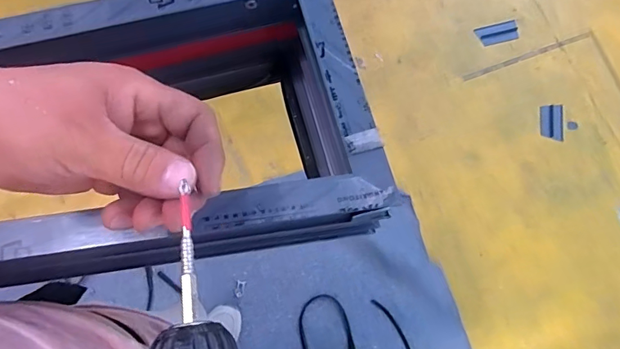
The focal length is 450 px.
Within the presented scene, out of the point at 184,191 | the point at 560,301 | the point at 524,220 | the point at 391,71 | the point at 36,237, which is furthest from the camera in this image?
the point at 391,71

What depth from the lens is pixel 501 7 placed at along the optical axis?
160.1 centimetres

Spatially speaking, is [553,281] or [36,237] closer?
[36,237]

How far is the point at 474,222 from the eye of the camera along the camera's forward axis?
1.38 m

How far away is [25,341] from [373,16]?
1.49 m

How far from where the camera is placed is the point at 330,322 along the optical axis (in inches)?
51.07

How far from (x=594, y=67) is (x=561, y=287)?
77.2 cm

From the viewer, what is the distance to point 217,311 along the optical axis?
1.30 m

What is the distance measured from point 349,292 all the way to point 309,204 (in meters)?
1.06

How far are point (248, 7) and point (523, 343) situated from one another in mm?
1214

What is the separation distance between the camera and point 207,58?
422 millimetres

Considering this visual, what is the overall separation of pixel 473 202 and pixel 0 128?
1.37 meters

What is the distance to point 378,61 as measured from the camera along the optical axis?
1.51 meters

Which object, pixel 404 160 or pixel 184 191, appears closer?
pixel 184 191

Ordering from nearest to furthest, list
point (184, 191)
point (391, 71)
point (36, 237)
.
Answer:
point (184, 191), point (36, 237), point (391, 71)

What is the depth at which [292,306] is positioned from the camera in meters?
1.32

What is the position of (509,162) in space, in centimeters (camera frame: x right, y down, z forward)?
(63.5, -3.7, 143.6)

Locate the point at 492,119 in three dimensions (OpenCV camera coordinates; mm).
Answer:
(602, -183, 1485)

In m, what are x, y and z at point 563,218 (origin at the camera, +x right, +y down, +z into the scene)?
(0.761, 0.131, 1.354)

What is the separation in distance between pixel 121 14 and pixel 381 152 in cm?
21.9

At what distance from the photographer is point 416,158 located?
145.3cm

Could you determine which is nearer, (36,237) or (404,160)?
(36,237)

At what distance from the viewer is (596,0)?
5.107ft
